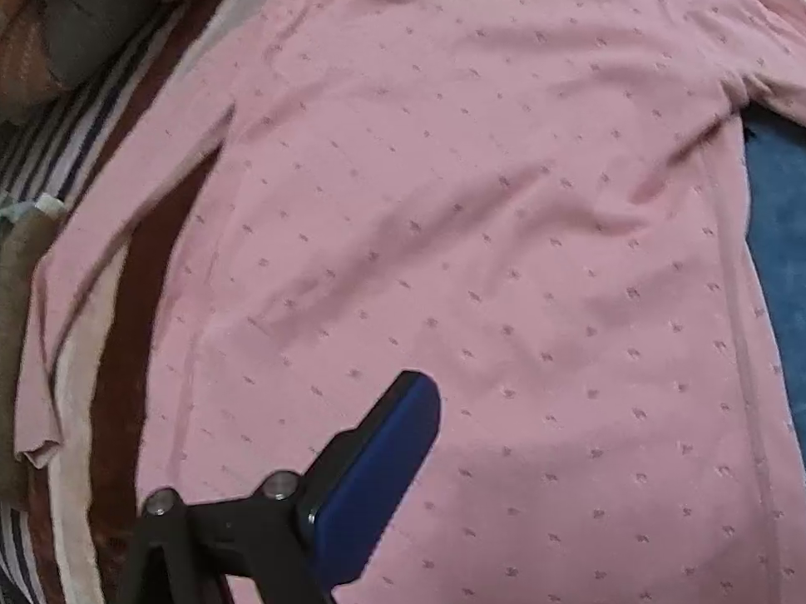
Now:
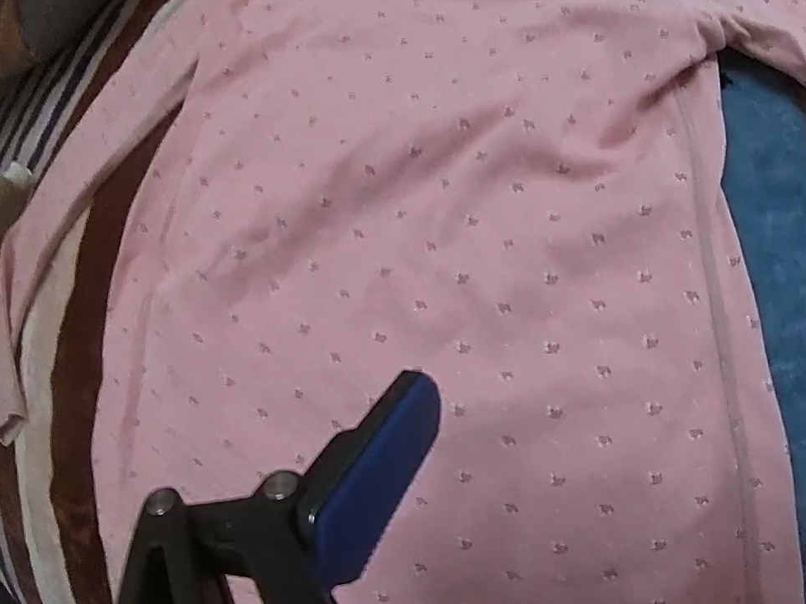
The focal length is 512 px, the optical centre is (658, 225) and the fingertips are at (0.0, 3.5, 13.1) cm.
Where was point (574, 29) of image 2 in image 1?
[604, 86]
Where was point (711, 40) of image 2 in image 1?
[734, 98]
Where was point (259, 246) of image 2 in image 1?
[309, 295]
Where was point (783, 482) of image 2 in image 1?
[802, 513]
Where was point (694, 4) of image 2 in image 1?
[718, 60]
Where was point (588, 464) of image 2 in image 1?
[625, 499]
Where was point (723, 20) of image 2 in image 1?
[745, 77]
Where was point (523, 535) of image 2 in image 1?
[565, 562]
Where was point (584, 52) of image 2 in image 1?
[614, 110]
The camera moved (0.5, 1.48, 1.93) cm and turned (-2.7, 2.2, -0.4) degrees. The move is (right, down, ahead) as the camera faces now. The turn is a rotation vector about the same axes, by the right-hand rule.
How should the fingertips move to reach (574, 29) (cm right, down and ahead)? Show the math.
Same point in image 1: (604, 86)
Lens distortion: too large to triangulate
Estimated depth ≈ 28.6 cm
Right of the camera ≈ -5.0 cm
Down from the camera ≈ -11.7 cm
From the fingertips = (right, down, depth) - fingertips = (-5.0, -11.7, 28.6) - (0.0, 3.5, 13.1) = (-5.0, -15.2, 15.5) cm
Between the fingers? no
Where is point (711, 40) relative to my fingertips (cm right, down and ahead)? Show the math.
Same point in image 1: (734, 98)
Lens distortion: too large to triangulate
Estimated depth ≈ 27.7 cm
Right of the camera ≈ 3.0 cm
Down from the camera ≈ -10.6 cm
From the fingertips = (right, down, depth) - fingertips = (3.0, -10.6, 27.7) - (0.0, 3.5, 13.1) = (3.0, -14.1, 14.6) cm
Between the fingers? no
